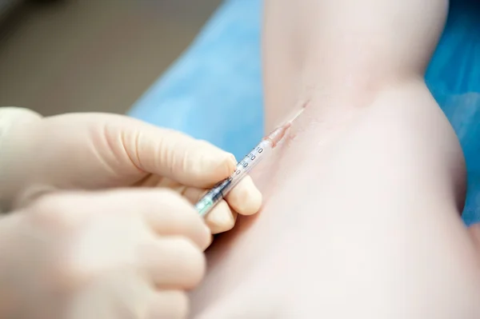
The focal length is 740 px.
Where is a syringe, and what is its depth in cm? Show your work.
Location: (243, 168)
Endpoints: (198, 212), (303, 109)
Size in the image = √((303 - 198)² + (212 - 109)²) = 147 px
Physical size ≈ 6.8 cm
Depth = focal length · physical size / size in the image = 740 · 6.8 / 147 = 34.2 cm
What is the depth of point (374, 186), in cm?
33.2
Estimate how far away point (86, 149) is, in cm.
33.6
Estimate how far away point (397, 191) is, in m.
0.33
